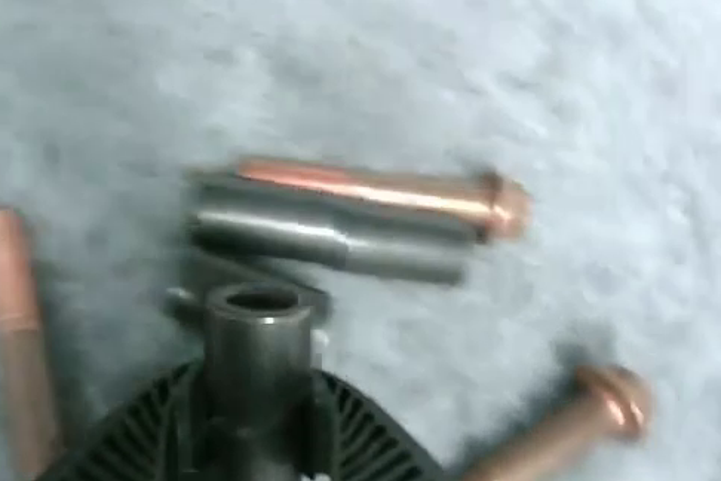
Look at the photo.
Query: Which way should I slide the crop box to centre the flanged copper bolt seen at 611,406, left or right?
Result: right
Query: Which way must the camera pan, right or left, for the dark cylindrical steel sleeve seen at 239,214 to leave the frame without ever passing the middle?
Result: right
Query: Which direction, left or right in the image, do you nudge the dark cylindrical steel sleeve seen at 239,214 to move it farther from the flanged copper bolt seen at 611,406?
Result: left
